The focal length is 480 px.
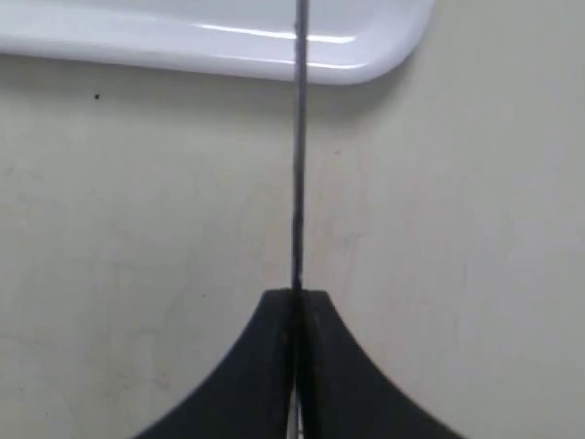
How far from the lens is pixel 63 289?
19.0cm

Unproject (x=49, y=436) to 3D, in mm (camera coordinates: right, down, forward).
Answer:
(-100, 89, 203)

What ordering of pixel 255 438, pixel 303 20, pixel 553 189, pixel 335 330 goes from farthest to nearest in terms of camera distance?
pixel 553 189 > pixel 303 20 > pixel 335 330 > pixel 255 438

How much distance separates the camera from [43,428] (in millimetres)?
202

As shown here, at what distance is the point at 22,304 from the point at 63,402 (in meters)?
0.044

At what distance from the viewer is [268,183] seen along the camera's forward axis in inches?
7.35

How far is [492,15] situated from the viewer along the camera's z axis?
0.179 metres

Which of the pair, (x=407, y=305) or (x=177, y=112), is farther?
(x=407, y=305)

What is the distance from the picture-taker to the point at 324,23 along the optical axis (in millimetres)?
173

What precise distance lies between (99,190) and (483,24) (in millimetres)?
158

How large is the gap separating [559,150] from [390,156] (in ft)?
0.221

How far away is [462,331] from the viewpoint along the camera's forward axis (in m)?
0.204

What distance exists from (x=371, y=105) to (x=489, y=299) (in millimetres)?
94

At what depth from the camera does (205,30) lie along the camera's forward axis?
6.70 inches

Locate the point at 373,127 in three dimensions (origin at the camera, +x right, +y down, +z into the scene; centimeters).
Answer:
(3.1, -3.6, 18.4)

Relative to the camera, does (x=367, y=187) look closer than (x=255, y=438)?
No

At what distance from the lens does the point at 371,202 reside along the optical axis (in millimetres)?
191

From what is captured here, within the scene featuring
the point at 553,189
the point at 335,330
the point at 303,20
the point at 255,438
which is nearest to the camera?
the point at 255,438

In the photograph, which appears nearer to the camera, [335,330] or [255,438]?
[255,438]

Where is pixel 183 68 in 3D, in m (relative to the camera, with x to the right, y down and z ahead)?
(-0.039, -0.054, 0.169)

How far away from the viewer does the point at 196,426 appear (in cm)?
6.5

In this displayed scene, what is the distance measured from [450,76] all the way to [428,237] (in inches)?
2.49
